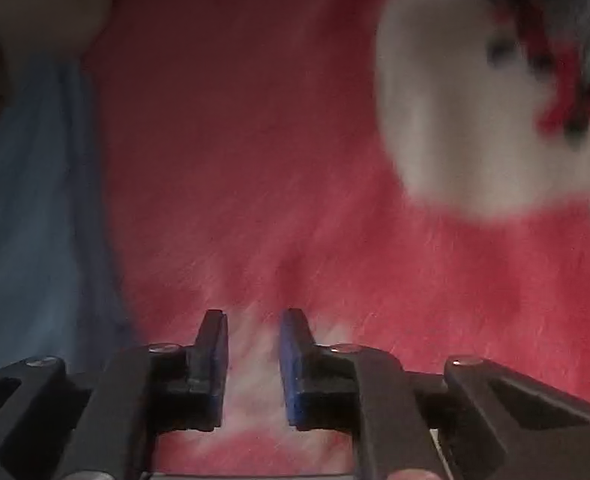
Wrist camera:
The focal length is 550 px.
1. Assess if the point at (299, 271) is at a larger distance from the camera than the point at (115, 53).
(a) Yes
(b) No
(b) No
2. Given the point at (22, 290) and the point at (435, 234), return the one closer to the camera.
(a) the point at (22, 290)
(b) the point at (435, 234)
(b) the point at (435, 234)
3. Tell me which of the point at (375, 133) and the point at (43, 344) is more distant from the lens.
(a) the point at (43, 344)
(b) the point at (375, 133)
(a) the point at (43, 344)
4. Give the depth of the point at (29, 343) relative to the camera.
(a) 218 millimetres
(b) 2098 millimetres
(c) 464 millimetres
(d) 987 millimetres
(a) 218 millimetres
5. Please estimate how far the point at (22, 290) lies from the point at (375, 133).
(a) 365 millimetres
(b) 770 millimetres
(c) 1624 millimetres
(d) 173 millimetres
(d) 173 millimetres
